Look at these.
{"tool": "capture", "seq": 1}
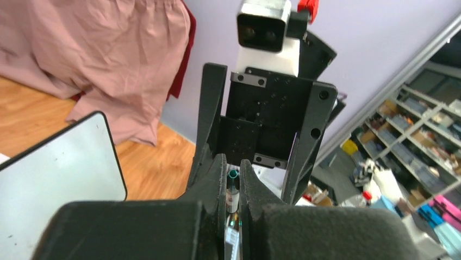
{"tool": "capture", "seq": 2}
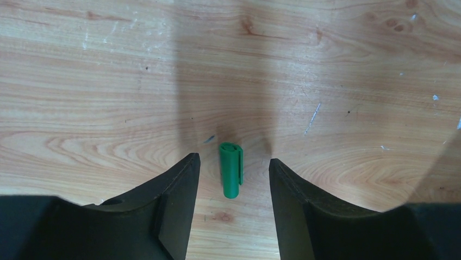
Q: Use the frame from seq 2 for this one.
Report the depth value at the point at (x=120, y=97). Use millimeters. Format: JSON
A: {"answer_mm": 135}
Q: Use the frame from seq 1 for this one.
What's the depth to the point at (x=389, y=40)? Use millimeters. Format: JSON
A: {"answer_mm": 685}
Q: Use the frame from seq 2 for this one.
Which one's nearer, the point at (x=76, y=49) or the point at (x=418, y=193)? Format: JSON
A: {"answer": "point at (x=76, y=49)"}
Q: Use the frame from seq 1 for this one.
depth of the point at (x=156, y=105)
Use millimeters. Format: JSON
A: {"answer_mm": 707}
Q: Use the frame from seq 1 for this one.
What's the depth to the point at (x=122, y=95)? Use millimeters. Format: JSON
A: {"answer_mm": 664}
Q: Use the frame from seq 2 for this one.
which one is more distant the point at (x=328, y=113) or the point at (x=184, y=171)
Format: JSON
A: {"answer": "point at (x=328, y=113)"}
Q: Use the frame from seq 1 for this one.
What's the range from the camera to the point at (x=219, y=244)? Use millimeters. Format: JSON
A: {"answer_mm": 56}
